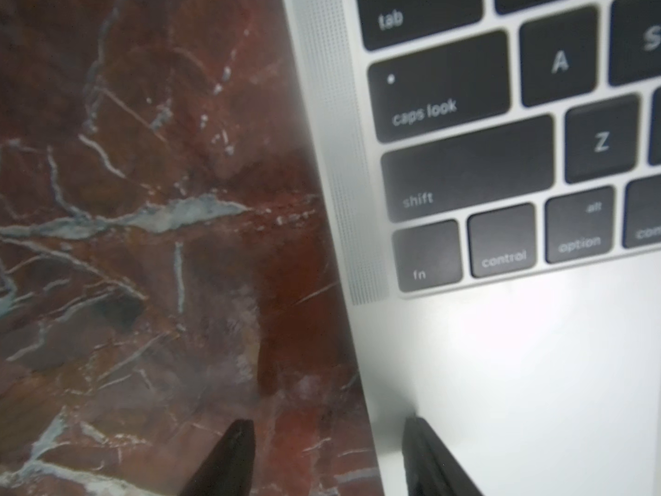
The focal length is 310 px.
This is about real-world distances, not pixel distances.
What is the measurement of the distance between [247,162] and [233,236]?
0.020 metres

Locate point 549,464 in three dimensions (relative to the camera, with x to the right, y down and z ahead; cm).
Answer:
(7.4, 6.8, 10.4)

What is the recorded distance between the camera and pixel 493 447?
0.103 meters

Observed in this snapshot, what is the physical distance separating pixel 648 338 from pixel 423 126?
89mm

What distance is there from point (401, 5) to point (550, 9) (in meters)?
0.031

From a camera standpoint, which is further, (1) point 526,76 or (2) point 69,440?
(2) point 69,440

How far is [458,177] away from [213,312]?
0.079 m

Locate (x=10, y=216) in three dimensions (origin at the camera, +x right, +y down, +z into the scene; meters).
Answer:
(-0.095, -0.009, 0.091)

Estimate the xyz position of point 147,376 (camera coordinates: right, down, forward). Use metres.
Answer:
(-0.062, 0.041, 0.104)

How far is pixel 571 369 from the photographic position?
0.094 m

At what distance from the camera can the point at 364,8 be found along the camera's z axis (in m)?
0.069

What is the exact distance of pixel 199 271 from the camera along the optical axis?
0.094 meters

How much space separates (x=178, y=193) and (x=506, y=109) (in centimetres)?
8.6

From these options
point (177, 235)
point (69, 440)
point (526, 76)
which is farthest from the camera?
point (69, 440)

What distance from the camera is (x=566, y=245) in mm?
80

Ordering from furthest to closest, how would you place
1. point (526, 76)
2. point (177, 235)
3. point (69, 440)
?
1. point (69, 440)
2. point (177, 235)
3. point (526, 76)

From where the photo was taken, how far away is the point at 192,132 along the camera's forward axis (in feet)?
0.274

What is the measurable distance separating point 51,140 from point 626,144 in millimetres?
146

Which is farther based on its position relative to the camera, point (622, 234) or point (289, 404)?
point (289, 404)

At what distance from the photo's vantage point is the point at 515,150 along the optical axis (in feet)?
0.244

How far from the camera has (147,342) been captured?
10.1 centimetres

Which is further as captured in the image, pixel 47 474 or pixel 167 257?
pixel 47 474

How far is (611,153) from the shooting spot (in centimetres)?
7.4
